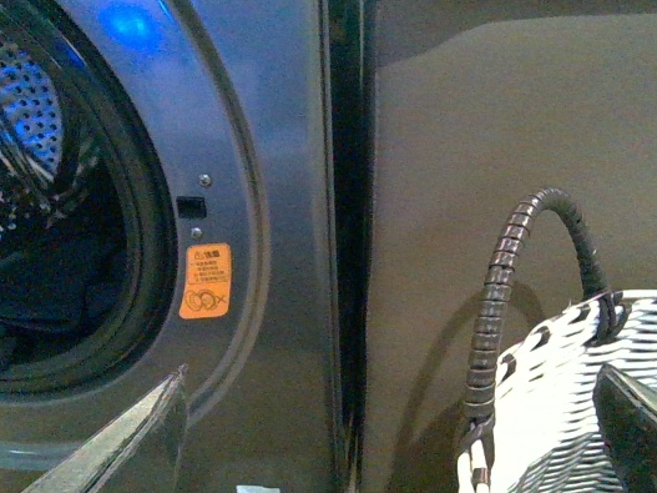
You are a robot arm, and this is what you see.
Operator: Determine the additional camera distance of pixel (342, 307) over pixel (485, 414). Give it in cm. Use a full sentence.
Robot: The distance from the camera to pixel (342, 307) minus the distance to pixel (485, 414) comes out to 17.4 cm.
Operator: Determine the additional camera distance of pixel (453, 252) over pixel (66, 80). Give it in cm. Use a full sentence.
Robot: The distance from the camera to pixel (453, 252) minus the distance to pixel (66, 80) comes out to 4.9 cm.
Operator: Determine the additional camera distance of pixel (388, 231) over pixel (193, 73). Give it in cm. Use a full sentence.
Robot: The distance from the camera to pixel (388, 231) minus the distance to pixel (193, 73) comes out to 6.5 cm.
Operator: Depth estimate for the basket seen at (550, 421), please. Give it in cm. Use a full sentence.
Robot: From where the picture was taken, the basket seen at (550, 421) is about 30.9 cm away.
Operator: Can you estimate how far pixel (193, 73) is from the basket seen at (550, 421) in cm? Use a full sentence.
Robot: The vector from the basket seen at (550, 421) to pixel (193, 73) has a length of 30.1 cm.
